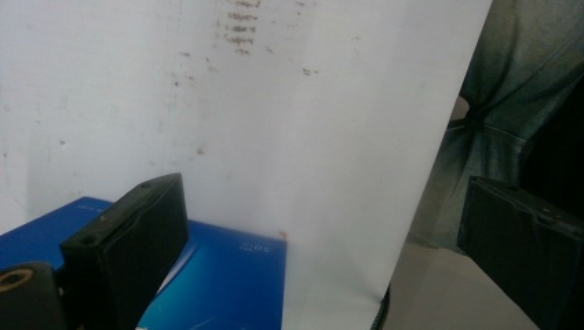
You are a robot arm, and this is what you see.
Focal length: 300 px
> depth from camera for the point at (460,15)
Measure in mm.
around 295 millimetres
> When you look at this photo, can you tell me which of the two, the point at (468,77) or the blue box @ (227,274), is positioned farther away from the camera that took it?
the point at (468,77)
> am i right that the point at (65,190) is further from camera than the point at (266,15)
yes
